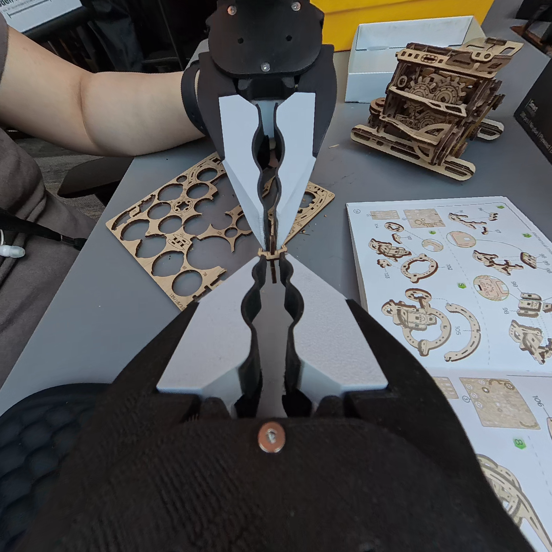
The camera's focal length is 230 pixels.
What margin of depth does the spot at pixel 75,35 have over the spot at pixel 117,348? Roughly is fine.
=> 697 mm
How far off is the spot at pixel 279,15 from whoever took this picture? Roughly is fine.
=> 146 mm
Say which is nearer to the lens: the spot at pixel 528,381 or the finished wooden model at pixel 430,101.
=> the spot at pixel 528,381
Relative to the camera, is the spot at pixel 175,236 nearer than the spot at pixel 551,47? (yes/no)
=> yes
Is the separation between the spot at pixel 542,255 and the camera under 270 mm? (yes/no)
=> yes
